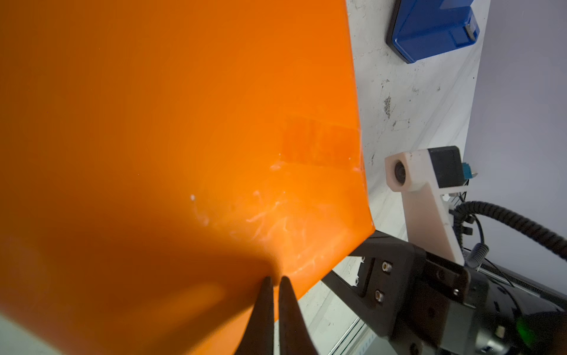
Which is nearer to us in this shot, the spot at pixel [447, 112] or the spot at pixel [319, 303]? Return JSON.
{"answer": "spot at pixel [319, 303]"}
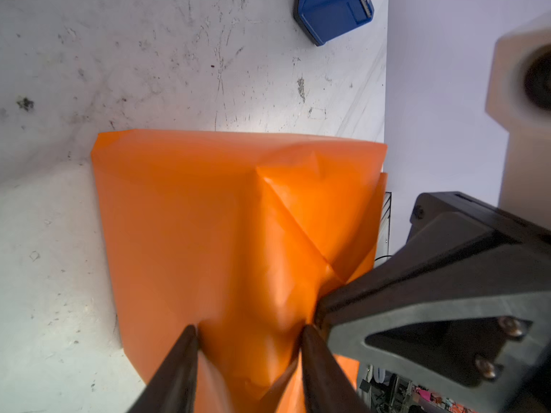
Which is nearer to us in this shot, the spot at pixel [99, 371] or the spot at pixel [201, 339]? Return JSON.
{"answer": "spot at pixel [201, 339]"}
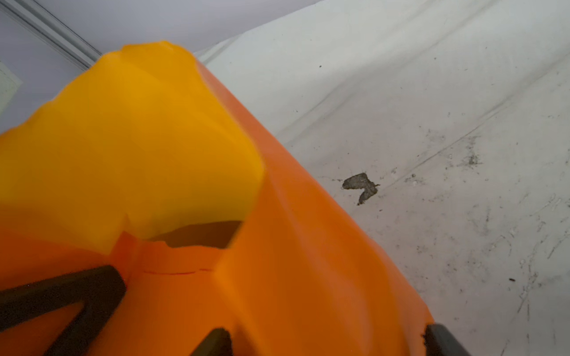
Which is nearer to us in this shot, the spot at pixel [489, 29] or the spot at pixel [458, 222]? Return JSON.
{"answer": "spot at pixel [458, 222]"}
